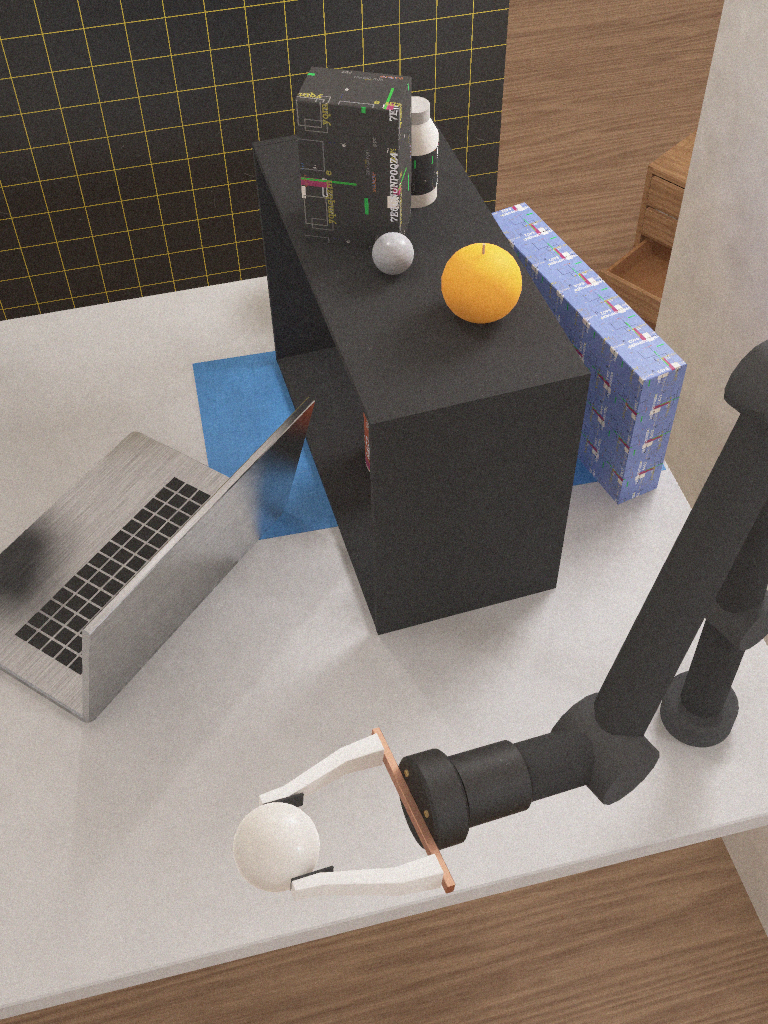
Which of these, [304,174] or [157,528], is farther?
[157,528]

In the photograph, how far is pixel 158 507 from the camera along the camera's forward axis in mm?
1354

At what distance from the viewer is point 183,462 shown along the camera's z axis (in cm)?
140.0

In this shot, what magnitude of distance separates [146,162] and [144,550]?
2.236ft

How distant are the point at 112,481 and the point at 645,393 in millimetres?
616

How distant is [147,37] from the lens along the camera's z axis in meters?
1.573

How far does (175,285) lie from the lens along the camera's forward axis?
1.885m

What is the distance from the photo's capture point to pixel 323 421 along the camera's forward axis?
1.445 meters

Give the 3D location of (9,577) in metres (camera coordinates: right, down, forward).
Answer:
(-0.410, 0.072, 1.293)

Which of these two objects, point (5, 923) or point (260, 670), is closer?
point (5, 923)

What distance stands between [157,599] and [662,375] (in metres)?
0.560

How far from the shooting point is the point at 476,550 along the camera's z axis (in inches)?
46.90

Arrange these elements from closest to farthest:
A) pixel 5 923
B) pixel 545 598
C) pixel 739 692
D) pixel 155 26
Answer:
pixel 5 923, pixel 739 692, pixel 545 598, pixel 155 26

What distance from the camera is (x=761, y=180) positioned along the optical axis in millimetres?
1509

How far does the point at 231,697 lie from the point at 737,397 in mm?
623

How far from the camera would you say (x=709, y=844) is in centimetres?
207.8

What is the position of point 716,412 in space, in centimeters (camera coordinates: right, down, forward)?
(49.8, -14.9, 177.0)

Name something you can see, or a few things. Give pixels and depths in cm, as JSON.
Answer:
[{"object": "laptop", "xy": [116, 545], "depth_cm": 131.9}, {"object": "box", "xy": [354, 155], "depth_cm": 108.7}]
